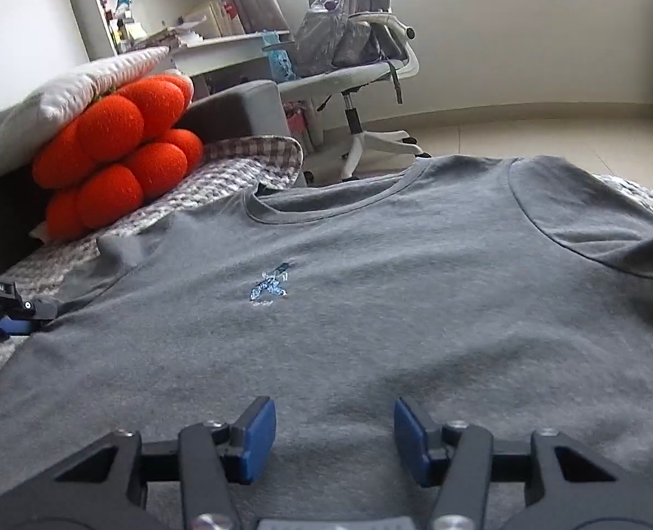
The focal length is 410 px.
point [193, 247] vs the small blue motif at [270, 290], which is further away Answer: Point [193, 247] is the farther one.
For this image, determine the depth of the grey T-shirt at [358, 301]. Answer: It's roughly 23.4 cm from the lens.
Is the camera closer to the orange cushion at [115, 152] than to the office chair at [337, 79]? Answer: Yes.
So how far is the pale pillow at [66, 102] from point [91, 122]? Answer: It comes to 7.0 cm.
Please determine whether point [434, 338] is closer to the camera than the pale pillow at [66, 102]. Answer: Yes.
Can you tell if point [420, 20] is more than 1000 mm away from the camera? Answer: Yes.
